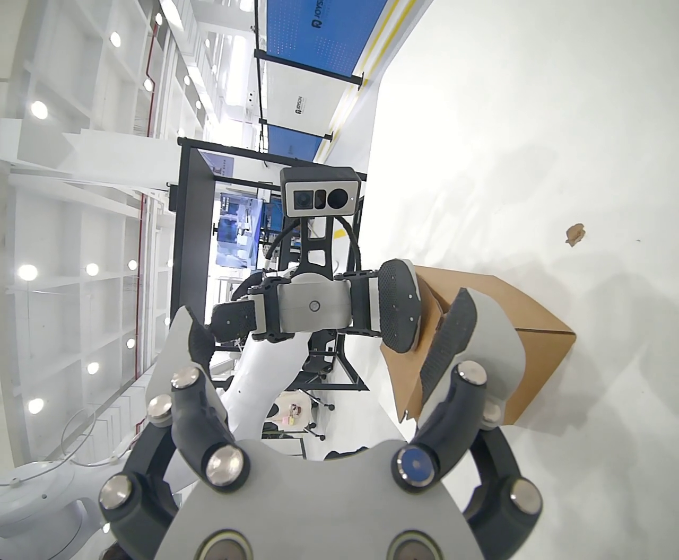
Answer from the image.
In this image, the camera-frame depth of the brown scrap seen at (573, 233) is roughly 0.16 m.
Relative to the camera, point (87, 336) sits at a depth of 3.49 m.
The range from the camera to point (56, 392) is 3.04 m.
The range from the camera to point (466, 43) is 0.27 m.
